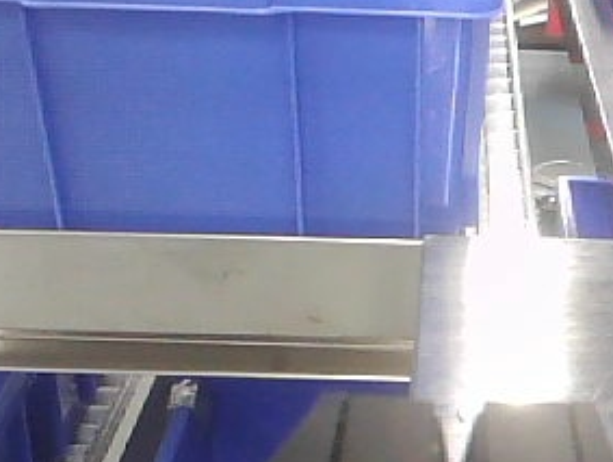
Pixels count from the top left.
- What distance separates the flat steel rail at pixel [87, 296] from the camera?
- I'd say 63.1 cm.
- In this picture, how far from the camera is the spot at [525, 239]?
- 56.8 cm, roughly.
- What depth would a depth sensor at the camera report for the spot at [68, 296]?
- The spot at [68, 296] sits about 63.3 cm away.
